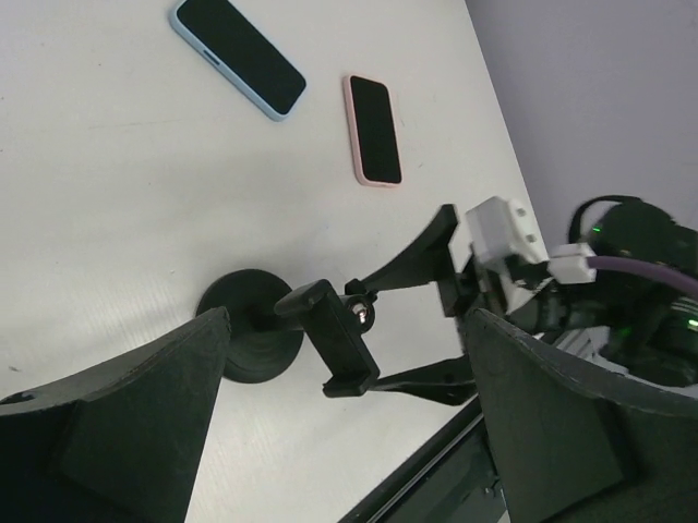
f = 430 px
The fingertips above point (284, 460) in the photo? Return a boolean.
True.
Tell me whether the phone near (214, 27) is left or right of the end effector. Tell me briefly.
Left, I think.
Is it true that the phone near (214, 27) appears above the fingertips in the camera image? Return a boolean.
True.
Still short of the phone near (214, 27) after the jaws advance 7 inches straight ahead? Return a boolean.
true
